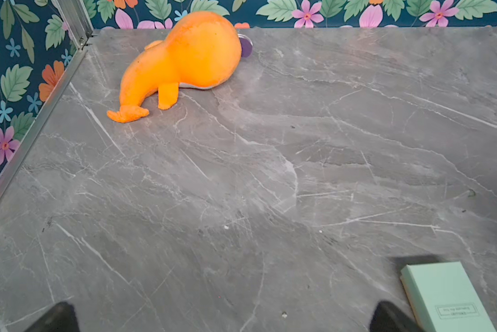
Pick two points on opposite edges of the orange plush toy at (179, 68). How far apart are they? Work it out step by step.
Real span ≈ 21.9 cm
Edge pixels: (113, 120), (233, 26)
Span in pixels = √((233 - 113)² + (120 - 26)²) = 152 px
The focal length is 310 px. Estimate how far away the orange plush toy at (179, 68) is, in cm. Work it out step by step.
Depth = focal length × real span / span in pixels = 310 × 21.9 / 152 = 44.7 cm
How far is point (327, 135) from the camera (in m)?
0.424
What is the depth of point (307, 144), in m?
0.416
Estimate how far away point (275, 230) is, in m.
0.347
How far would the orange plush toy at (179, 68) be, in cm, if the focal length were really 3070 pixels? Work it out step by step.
Depth = focal length × real span / span in pixels = 3070 × 21.9 / 152 = 442.3 cm
